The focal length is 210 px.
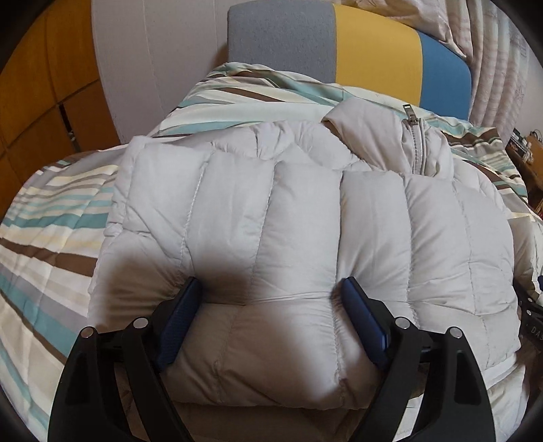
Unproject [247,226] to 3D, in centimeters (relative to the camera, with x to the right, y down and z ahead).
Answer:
(-1.2, -0.1, 10.7)

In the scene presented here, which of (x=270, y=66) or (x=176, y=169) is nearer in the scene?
(x=176, y=169)

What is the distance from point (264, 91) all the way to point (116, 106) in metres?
1.19

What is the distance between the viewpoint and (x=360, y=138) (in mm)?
169

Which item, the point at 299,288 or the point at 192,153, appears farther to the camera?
the point at 192,153

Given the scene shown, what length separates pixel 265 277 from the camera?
9.8 cm

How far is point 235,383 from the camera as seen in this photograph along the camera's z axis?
65mm

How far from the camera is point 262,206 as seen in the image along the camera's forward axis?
111mm

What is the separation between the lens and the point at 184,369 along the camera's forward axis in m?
0.07

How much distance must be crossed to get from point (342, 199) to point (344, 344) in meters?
0.08

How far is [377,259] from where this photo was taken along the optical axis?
3.79 inches

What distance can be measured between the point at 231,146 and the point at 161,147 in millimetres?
64

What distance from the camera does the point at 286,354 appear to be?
0.239ft

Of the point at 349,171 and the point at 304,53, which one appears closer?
the point at 349,171

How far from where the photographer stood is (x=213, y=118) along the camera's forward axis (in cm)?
31.3

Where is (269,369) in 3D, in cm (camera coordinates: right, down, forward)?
(-0.1, 5.5, 6.8)

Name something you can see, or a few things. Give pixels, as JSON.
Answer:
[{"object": "pale grey quilted puffer jacket", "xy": [305, 204]}]
